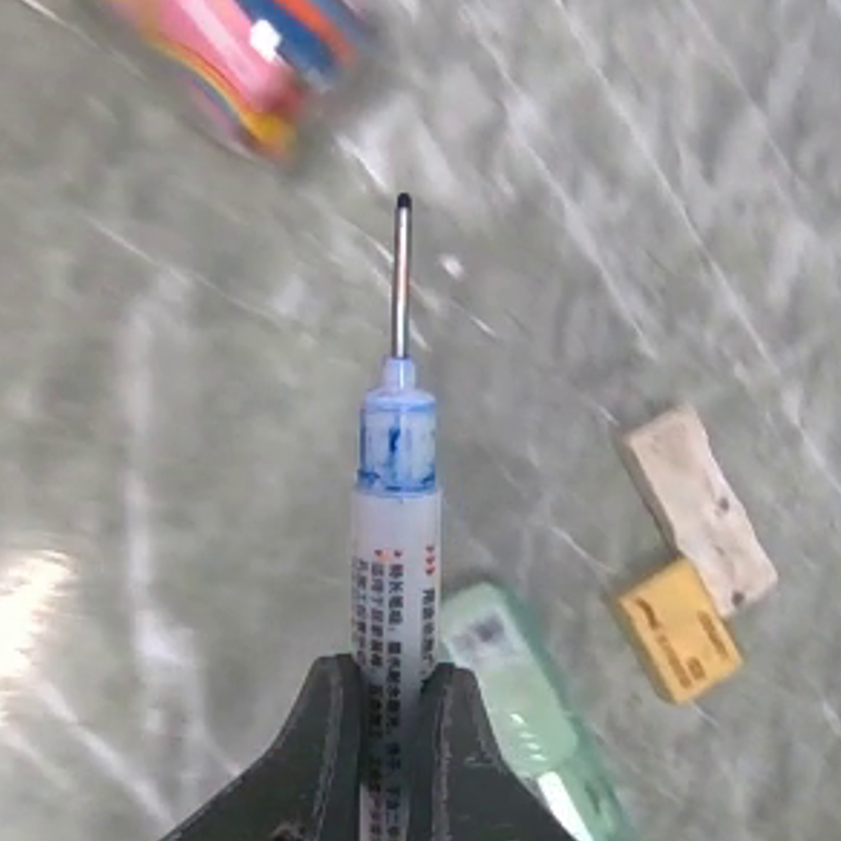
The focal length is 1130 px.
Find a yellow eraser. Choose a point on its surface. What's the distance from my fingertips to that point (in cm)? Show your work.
Where the fingertips would meet: pixel (409, 691), depth: about 14.9 cm
Yellow eraser: pixel (672, 620), depth: about 29.1 cm
Forward = object depth - fingertip depth = 29.1 - 14.9 = 14.2 cm
Right of the fingertips: about 6.2 cm
Down from the fingertips: about -0.1 cm
Total distance = sqrt(forward^2 + right^2 + down^2) = sqrt(14.2^2 + 6.2^2 + (-0.1)^2) = 15.5 cm
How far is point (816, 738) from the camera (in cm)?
31.4
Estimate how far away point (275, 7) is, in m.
0.241
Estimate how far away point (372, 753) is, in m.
0.109
